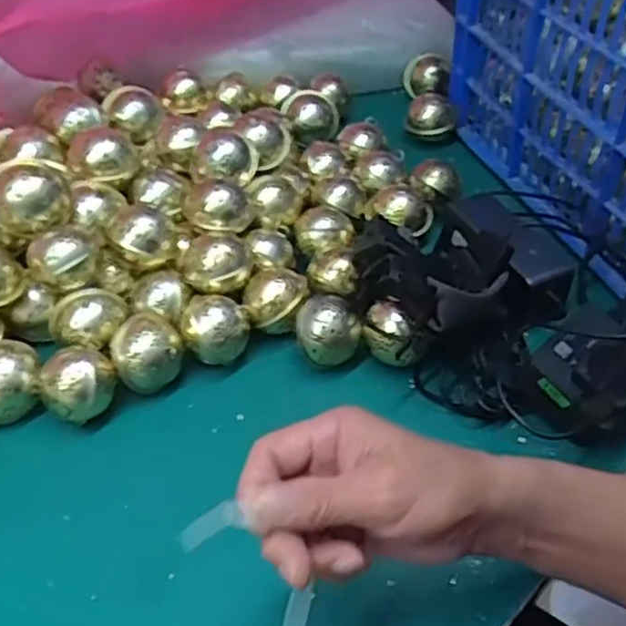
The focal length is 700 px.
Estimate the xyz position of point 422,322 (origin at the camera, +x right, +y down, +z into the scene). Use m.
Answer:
(0.085, 0.007, 0.542)

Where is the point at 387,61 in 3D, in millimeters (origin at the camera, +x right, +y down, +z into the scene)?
(124, -415, 1162)

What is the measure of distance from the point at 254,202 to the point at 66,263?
0.613 ft

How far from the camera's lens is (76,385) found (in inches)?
21.38

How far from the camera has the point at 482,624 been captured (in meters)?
0.447

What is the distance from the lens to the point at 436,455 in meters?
0.363

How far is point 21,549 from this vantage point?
1.605 ft

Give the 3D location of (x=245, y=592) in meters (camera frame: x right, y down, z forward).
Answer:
(-0.043, 0.179, 0.450)

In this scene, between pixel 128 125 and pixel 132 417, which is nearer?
pixel 132 417

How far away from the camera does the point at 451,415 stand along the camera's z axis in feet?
1.853

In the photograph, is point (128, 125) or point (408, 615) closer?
point (408, 615)

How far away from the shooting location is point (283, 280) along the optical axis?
614mm

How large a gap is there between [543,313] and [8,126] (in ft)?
2.018

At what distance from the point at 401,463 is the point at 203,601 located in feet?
0.602

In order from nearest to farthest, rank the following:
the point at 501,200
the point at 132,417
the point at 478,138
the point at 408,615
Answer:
the point at 408,615
the point at 132,417
the point at 501,200
the point at 478,138

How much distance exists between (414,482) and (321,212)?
1.273ft

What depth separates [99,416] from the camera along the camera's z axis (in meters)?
0.555

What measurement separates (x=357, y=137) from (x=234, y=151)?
20.4cm

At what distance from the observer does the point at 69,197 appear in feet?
2.103

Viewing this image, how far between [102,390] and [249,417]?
0.115 m

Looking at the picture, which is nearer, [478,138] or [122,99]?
[122,99]

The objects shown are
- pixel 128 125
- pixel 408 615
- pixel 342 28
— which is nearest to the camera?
pixel 408 615

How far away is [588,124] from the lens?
72.3 centimetres
